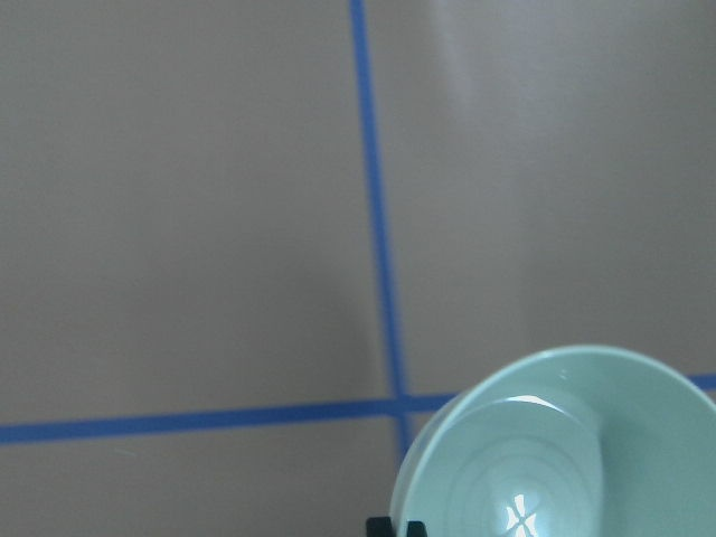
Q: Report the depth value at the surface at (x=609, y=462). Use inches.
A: About 8.5 inches.
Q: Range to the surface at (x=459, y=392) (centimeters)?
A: About 31.1 centimeters.
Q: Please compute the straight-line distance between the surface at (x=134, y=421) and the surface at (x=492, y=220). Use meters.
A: About 0.244 meters.
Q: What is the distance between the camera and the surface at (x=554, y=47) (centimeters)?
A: About 37.3 centimeters.
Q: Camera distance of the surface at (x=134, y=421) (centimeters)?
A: About 28.3 centimeters.
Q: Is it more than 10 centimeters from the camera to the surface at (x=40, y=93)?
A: Yes.
